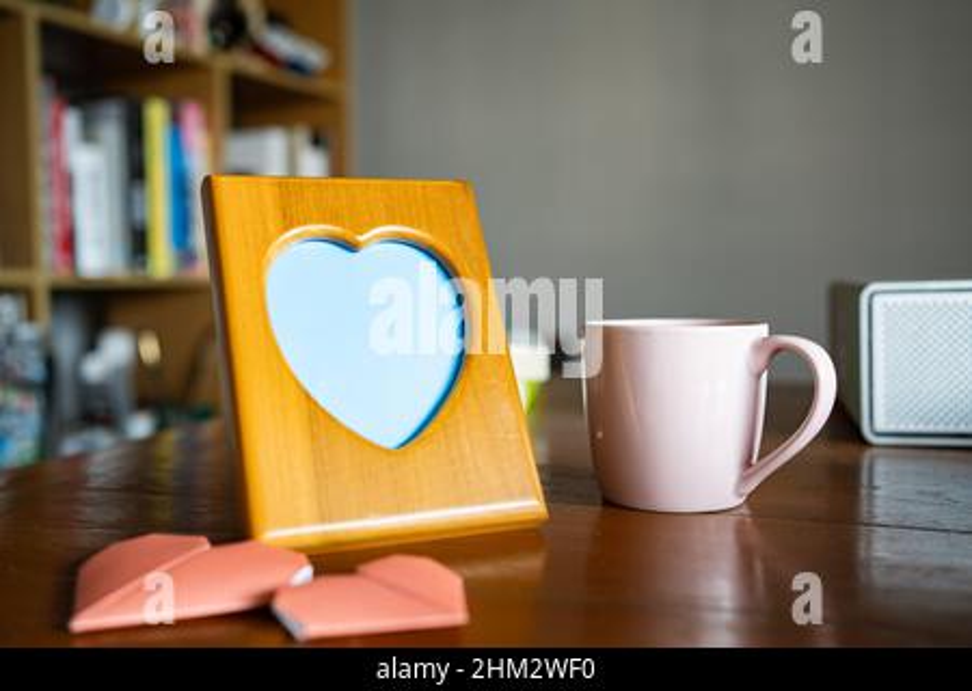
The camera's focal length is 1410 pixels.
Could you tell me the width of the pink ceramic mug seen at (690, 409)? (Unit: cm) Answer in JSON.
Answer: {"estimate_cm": 9.0}
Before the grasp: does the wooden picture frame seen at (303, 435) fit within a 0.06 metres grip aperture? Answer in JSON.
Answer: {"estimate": false}
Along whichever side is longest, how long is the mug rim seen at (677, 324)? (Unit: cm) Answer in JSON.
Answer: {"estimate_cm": 8.7}
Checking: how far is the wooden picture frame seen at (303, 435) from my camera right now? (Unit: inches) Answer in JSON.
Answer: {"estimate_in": 24.2}
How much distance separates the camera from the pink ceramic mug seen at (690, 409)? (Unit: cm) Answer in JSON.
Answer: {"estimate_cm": 65.1}
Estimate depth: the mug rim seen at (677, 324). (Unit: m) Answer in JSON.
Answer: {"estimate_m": 0.696}
